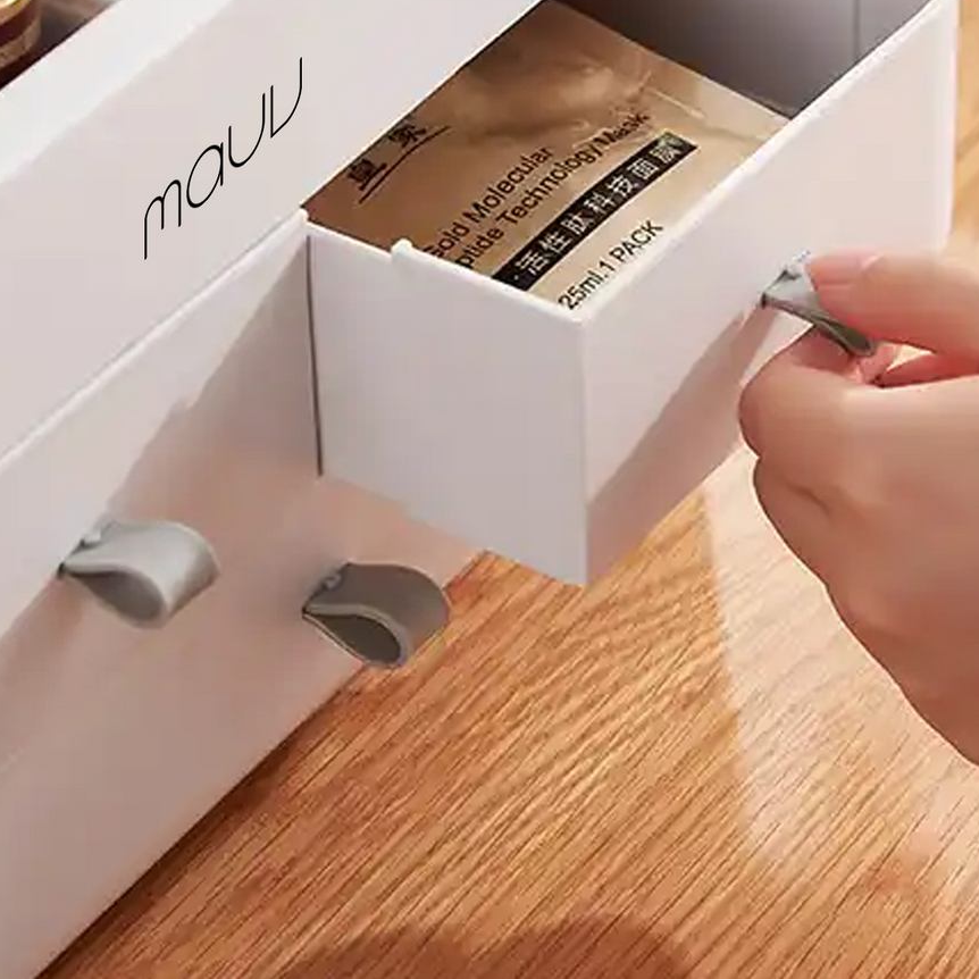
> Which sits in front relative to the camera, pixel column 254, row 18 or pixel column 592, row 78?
pixel column 254, row 18
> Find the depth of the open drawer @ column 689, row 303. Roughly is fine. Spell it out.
thirty-five inches
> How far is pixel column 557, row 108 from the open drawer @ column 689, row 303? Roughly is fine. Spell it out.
four inches
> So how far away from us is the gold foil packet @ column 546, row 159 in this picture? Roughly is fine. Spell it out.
thirty-eight inches
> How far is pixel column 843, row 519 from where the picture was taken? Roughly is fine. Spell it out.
thirty-five inches
